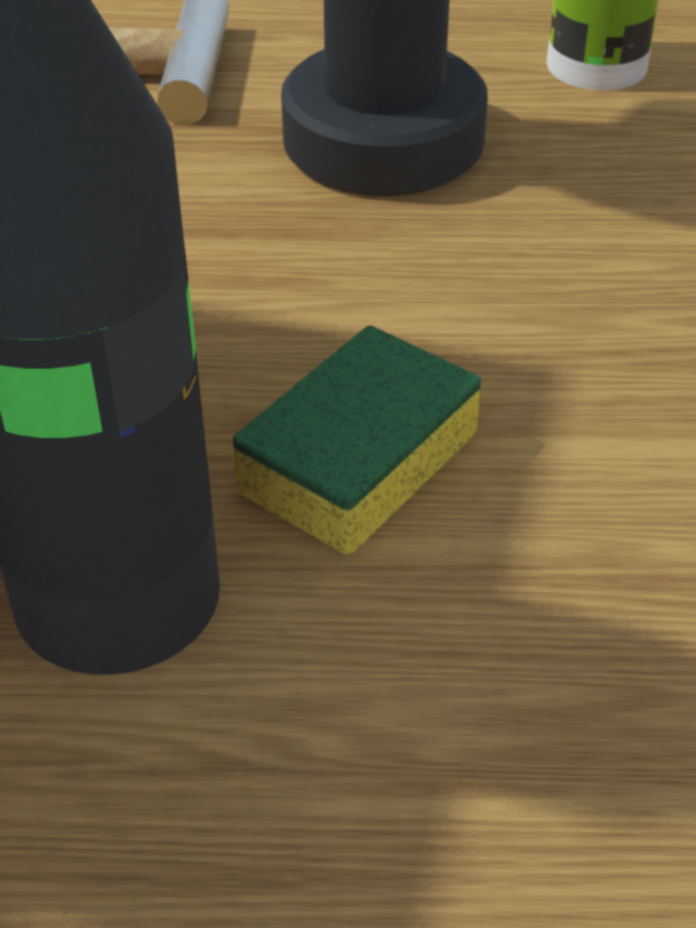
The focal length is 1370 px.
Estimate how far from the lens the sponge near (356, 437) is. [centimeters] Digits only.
51.7

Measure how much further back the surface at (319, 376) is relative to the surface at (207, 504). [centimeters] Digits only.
7.8

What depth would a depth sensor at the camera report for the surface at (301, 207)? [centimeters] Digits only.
68.2

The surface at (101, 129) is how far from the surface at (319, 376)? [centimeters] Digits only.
20.8

